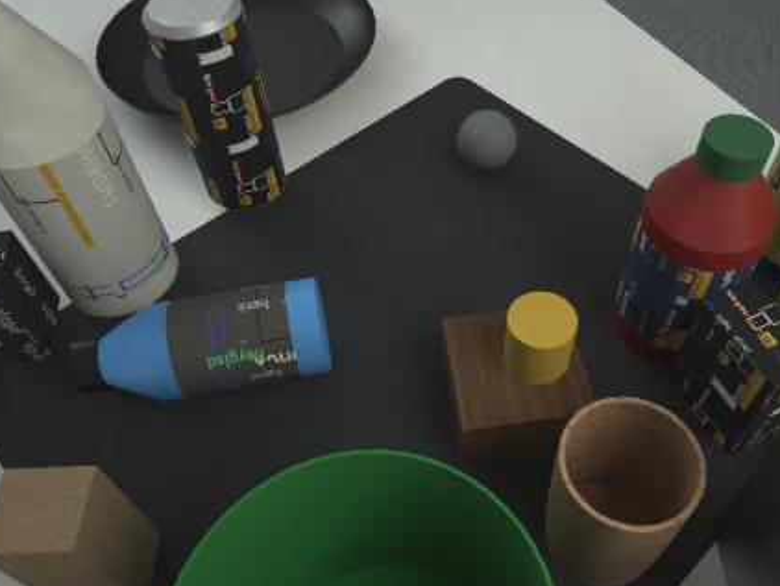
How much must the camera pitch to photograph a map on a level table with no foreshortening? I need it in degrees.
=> 38°
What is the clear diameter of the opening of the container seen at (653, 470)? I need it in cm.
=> 5.2 cm
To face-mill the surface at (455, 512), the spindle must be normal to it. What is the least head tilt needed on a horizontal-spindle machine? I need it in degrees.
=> 2°
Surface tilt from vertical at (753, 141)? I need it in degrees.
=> 90°
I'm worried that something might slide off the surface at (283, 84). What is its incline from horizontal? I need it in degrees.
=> 0°
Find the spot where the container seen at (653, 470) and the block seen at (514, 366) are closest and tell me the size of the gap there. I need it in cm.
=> 1.8 cm
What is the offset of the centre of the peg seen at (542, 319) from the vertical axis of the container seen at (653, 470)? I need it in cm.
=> 8.3 cm
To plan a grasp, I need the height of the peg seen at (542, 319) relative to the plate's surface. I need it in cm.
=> 3.2 cm
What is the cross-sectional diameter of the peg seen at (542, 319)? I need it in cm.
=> 3.3 cm
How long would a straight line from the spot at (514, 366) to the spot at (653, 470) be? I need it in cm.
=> 8.0 cm
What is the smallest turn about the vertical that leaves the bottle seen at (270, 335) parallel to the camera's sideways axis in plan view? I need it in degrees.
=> 9°
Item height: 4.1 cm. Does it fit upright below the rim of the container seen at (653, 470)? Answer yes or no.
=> Yes
